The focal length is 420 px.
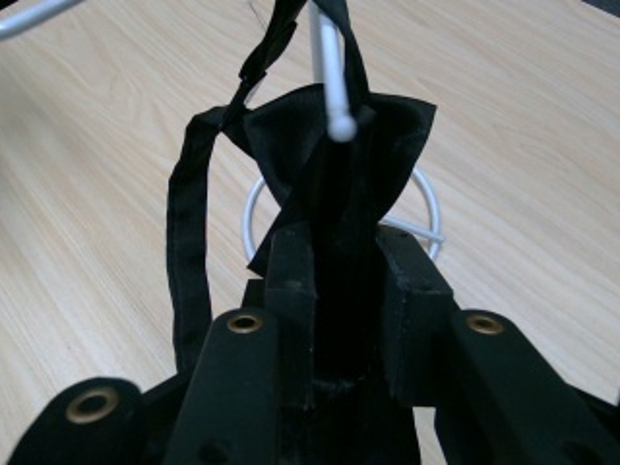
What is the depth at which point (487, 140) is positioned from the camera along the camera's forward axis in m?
0.317

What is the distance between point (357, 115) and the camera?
0.288 feet

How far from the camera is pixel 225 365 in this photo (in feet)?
0.199

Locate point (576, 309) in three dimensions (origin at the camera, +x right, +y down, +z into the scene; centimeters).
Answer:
(16.4, 4.7, 26.0)

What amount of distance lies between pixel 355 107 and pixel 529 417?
0.064 metres

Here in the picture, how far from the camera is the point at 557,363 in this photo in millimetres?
248

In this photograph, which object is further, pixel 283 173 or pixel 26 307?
pixel 26 307

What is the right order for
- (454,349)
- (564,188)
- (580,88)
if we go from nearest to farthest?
1. (454,349)
2. (564,188)
3. (580,88)

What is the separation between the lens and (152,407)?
6.4 centimetres

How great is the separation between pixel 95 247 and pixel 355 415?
0.269 meters

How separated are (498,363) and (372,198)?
4.6 centimetres

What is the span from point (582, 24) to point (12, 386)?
0.513 meters

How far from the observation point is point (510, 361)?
62 mm

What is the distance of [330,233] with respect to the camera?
0.307 feet

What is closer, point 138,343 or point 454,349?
point 454,349

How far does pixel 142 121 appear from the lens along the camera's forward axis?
35.0 cm

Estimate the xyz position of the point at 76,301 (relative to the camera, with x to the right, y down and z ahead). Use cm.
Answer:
(-16.0, 4.7, 28.4)
